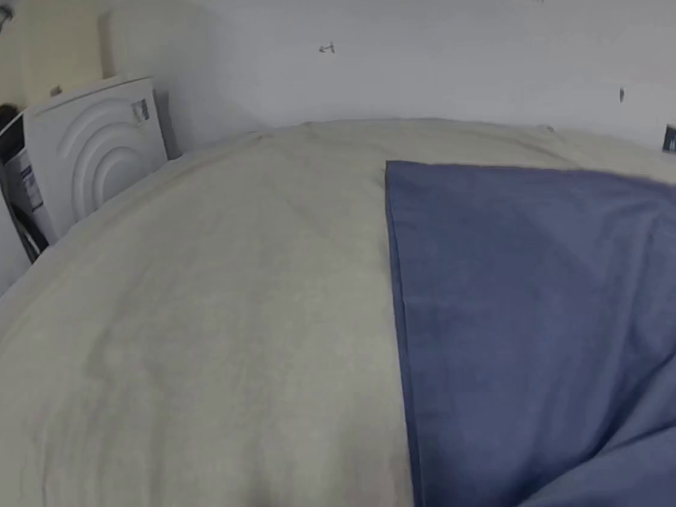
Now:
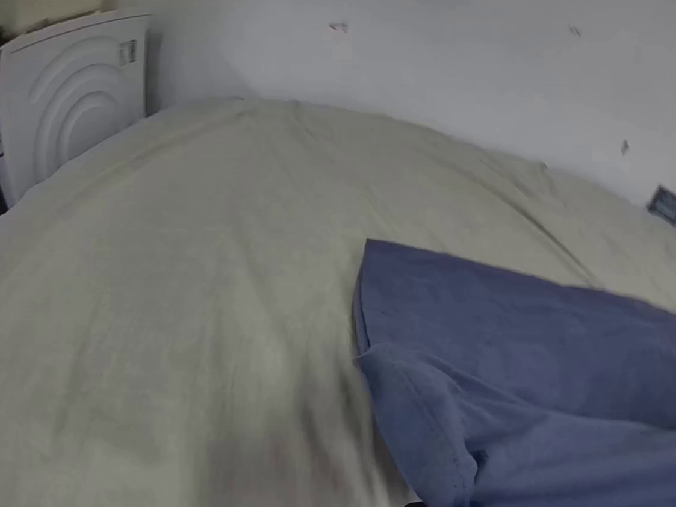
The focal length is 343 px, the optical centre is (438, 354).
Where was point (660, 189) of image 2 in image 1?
[670, 129]
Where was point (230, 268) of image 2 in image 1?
[274, 211]
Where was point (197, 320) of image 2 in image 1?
[245, 244]
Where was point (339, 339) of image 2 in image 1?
[385, 231]
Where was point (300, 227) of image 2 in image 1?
[333, 179]
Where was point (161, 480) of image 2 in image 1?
[202, 358]
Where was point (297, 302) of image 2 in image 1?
[340, 217]
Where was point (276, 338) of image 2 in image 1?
[323, 239]
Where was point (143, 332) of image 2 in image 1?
[193, 263]
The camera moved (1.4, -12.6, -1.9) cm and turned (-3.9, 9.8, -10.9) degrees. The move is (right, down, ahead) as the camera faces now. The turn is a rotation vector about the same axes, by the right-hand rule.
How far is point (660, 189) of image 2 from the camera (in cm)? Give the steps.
Same point in image 1: (670, 129)
Lens distortion: too large to triangulate
Depth by eye ≈ 102.7 cm
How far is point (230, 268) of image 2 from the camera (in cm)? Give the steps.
Same point in image 1: (274, 211)
Lens distortion: too large to triangulate
Depth by eye ≈ 29.9 cm
